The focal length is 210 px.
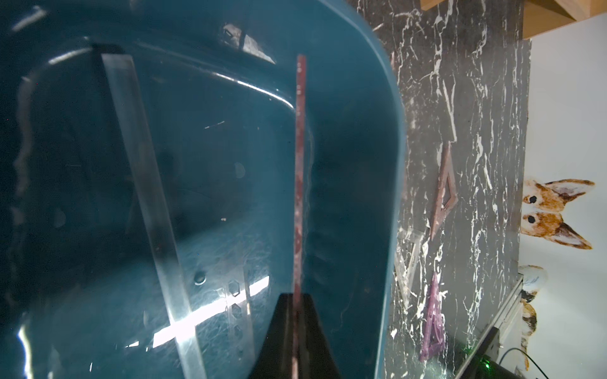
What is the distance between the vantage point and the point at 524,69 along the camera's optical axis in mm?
418

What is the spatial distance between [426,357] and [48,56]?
43.6 cm

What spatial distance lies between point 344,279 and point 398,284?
145 mm

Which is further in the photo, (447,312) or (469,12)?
(447,312)

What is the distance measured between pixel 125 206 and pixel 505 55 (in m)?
0.548

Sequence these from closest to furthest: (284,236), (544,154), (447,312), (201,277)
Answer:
(201,277), (284,236), (447,312), (544,154)

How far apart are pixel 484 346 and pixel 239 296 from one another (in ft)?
1.774

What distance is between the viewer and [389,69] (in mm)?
97

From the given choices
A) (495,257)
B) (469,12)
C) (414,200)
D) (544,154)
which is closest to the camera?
(414,200)

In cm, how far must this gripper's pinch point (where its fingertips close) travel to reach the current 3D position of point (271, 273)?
5.3

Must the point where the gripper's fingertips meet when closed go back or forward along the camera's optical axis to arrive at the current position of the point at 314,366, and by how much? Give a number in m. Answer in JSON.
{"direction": "back", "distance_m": 0.040}

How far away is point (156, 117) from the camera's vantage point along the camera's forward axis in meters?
0.103

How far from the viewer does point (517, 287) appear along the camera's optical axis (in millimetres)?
525

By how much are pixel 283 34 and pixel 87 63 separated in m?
0.083

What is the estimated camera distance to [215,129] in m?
0.118

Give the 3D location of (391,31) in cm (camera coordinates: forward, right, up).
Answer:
(19.6, 8.9, 13.4)

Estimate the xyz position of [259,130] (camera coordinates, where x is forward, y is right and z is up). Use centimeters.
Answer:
(13.1, -2.3, 3.2)

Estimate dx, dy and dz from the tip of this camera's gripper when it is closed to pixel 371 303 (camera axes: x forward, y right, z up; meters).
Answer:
(0.020, 0.041, -0.010)

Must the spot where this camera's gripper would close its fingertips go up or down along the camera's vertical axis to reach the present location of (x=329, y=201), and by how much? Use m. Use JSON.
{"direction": "up", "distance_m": 0.041}

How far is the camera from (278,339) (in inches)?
2.55

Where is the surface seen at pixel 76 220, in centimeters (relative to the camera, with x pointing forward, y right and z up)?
(9.1, -9.5, -1.4)

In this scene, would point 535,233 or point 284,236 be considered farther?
point 535,233

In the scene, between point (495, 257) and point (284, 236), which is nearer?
point (284, 236)

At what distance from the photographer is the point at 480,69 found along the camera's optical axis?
0.309 m

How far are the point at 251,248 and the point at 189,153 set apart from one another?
64 millimetres

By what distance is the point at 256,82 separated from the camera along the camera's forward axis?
125 millimetres

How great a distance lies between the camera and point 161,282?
11.1 centimetres
